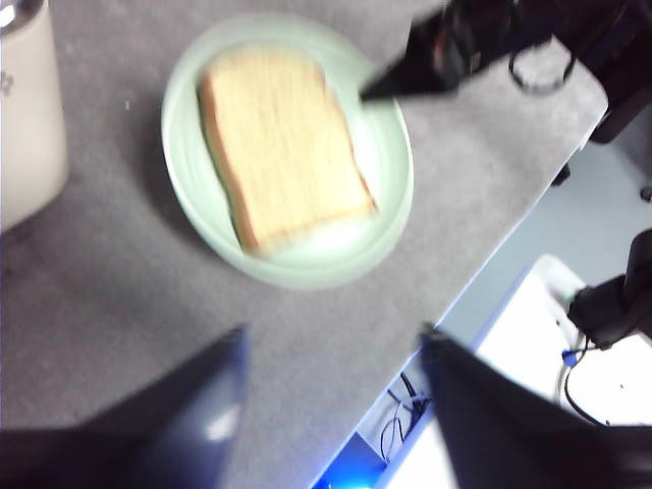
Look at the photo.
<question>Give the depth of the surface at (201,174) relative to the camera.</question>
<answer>It's 15.0 in away.</answer>
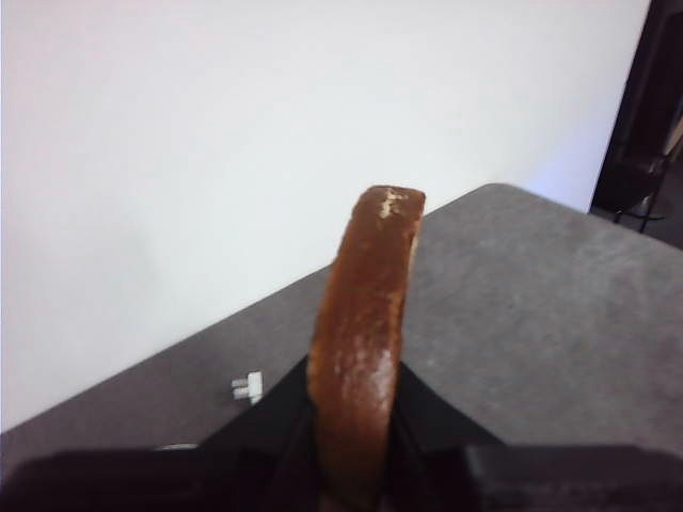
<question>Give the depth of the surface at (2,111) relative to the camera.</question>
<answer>It's 18.2 in away.</answer>
